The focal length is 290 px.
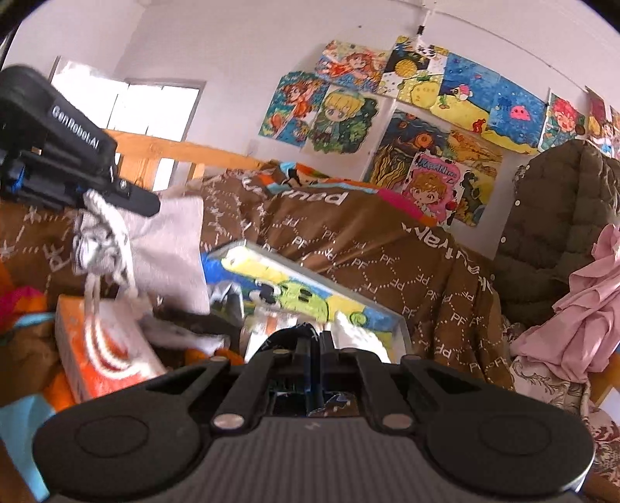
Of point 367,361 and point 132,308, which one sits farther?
point 132,308

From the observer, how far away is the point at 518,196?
2.524 feet

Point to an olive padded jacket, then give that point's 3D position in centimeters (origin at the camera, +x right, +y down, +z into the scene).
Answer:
(550, 216), at (70.4, -15.8, 63.0)

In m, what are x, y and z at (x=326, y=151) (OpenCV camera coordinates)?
(0.057, -0.518, 1.193)

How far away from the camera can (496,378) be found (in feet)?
1.283

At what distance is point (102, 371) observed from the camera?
0.157 metres

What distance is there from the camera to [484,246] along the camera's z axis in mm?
1067

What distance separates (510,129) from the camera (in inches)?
36.01

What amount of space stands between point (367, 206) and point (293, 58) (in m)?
0.983

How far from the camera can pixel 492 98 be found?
91.5 cm

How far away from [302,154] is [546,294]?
110.5 centimetres

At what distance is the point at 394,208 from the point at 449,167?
49.0 centimetres

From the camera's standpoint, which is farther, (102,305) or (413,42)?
(413,42)

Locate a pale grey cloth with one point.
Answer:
(167, 247)

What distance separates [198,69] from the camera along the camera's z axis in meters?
1.298

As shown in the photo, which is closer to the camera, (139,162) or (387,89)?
(139,162)

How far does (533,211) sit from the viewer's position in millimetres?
694

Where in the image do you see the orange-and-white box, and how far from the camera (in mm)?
(101, 348), 172 mm

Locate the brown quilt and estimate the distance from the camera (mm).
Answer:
(348, 247), 660 mm

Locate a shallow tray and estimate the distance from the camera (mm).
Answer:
[403,329], 502 mm

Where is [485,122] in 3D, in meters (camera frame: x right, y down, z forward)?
(0.734, -0.630, 0.951)

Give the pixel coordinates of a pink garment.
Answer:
(581,309)

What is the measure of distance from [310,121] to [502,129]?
86.4 centimetres
